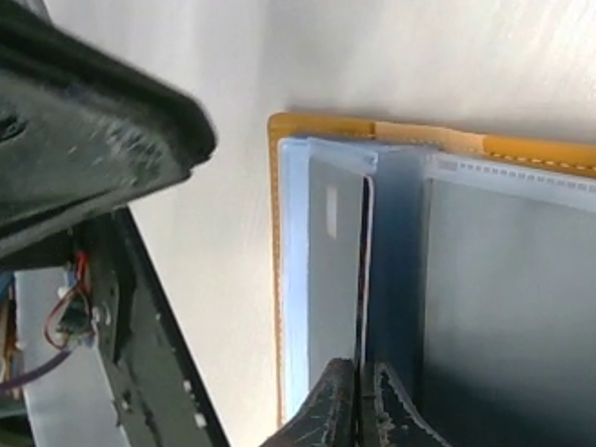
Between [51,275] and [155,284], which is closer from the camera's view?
[155,284]

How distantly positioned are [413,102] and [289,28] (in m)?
0.062

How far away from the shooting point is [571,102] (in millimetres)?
116

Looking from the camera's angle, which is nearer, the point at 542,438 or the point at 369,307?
the point at 542,438

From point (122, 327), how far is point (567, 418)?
33.0cm

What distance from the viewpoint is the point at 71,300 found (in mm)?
471

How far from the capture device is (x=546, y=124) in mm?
121

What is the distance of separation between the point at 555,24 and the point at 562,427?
0.067m

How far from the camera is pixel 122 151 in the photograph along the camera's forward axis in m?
0.153

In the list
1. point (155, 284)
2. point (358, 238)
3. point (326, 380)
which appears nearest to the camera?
point (326, 380)

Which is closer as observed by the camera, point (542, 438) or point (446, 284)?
point (542, 438)

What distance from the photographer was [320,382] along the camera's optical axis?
12.5 cm

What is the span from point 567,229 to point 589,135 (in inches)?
0.79

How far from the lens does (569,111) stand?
0.382ft

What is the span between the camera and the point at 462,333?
12.7cm

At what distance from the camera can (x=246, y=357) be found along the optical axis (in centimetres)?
26.0

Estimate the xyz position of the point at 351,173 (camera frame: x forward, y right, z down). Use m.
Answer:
(0.151, 0.012, -0.010)

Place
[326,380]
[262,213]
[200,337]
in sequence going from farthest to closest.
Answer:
1. [200,337]
2. [262,213]
3. [326,380]

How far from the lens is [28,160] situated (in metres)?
0.161

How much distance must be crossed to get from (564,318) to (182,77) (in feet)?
0.711

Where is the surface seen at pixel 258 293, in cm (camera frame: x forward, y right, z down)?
(24.3, -1.3, 2.4)

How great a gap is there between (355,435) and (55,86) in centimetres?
9.4

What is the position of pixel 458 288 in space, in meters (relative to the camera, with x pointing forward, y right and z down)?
(0.127, 0.029, 0.012)
